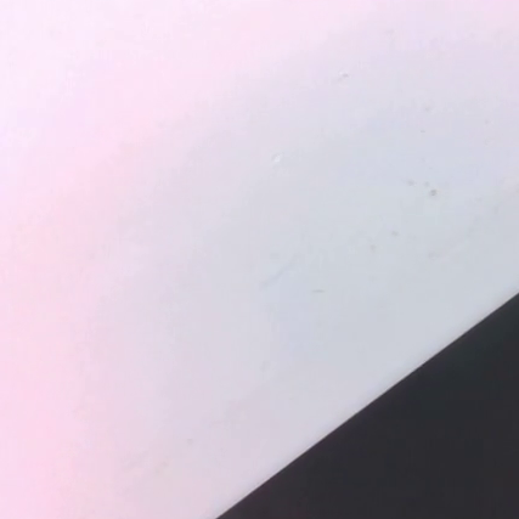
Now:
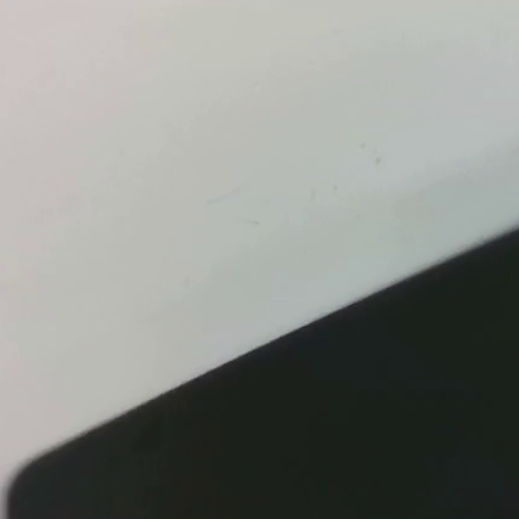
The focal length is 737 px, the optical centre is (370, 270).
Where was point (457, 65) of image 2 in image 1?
[499, 69]
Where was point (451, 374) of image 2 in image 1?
out of view
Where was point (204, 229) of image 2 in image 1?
[265, 309]
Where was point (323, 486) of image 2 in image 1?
out of view
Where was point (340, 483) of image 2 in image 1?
out of view
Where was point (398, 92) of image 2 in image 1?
[437, 117]
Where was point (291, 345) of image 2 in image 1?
[387, 404]
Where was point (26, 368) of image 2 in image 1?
[124, 482]
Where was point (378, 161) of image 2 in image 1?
[434, 193]
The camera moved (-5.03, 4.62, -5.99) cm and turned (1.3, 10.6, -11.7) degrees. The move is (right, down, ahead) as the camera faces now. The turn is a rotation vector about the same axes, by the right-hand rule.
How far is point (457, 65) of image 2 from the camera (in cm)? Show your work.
Same point in image 1: (499, 69)
Lens distortion: small
Corrected for the turn = (499, 69) rotated by (-1.3, -10.6, 11.7) degrees = (397, 106)
Parallax in x = 397 − 457 = -60 px
Pixels from centre = 397 − 370 = 27 px
Depth = (focal length × move right − pixels from centre × move ahead) ÷ parallax = (737 × (-5.03) − 27 × (-5.99)) ÷ (-60) = (-3707.11 − (-161.73)) ÷ (-60) = -3545.38 ÷ (-60) = 59.1 cm
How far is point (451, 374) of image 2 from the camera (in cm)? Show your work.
Same point in image 1: out of view, so can't triangulate
Estimated depth ≈ 58.1 cm
